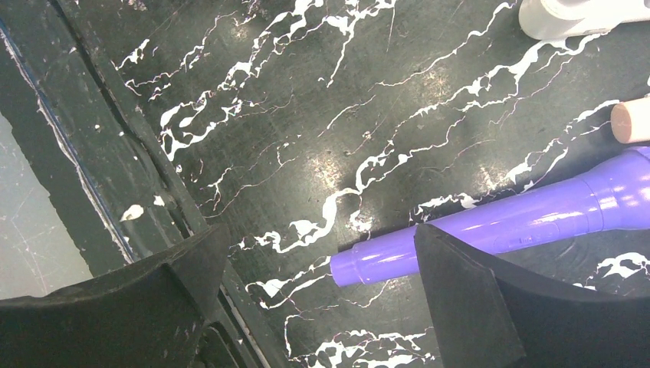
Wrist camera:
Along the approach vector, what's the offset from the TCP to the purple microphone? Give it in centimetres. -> 3.1
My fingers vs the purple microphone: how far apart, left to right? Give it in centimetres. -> 15.9 to the right
